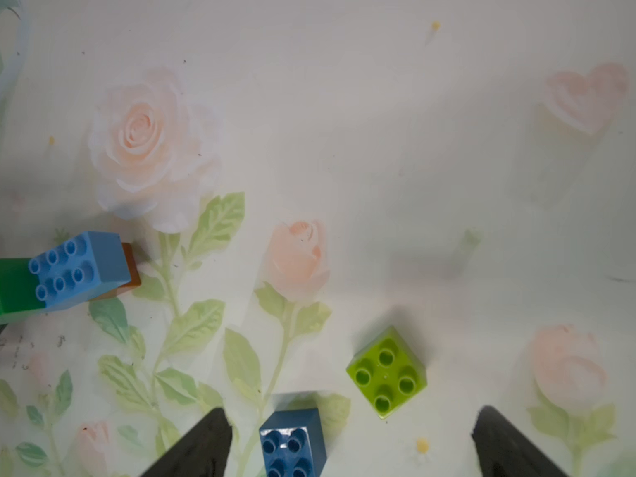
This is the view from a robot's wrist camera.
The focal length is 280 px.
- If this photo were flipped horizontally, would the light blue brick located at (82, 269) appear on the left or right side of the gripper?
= right
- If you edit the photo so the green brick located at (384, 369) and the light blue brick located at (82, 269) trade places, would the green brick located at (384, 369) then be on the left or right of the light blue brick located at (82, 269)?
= left
